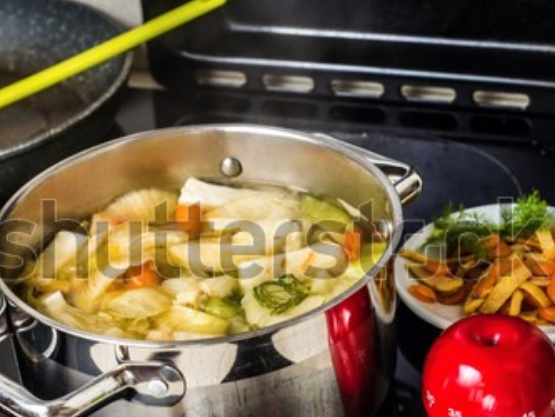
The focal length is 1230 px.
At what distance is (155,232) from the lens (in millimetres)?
1004

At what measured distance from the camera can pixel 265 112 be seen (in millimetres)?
1334

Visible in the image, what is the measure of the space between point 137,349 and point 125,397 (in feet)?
0.15

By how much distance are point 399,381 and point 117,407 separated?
0.25 m

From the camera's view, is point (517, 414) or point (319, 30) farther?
point (319, 30)

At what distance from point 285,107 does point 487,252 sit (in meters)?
0.38

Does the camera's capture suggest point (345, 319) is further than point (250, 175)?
No

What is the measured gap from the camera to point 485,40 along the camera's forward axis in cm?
126

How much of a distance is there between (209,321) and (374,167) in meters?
0.17

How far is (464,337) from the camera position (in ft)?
2.77

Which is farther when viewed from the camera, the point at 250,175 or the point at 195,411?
the point at 250,175

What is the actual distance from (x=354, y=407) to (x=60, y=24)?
0.68 m

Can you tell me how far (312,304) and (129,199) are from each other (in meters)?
0.23

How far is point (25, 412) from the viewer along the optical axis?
0.78m

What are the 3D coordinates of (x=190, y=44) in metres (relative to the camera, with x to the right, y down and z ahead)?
(-0.09, -0.18, 1.35)

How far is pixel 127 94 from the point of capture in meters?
1.40

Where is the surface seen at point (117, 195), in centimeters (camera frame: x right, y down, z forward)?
(-14, -1, 105)

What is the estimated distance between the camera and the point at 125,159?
1025 millimetres

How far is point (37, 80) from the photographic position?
1.21 m

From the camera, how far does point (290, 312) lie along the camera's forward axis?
887 mm

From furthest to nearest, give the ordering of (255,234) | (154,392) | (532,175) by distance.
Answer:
1. (532,175)
2. (255,234)
3. (154,392)

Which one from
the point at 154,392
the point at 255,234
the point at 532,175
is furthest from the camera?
the point at 532,175

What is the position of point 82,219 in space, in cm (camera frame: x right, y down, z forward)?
(-16, 1, 104)
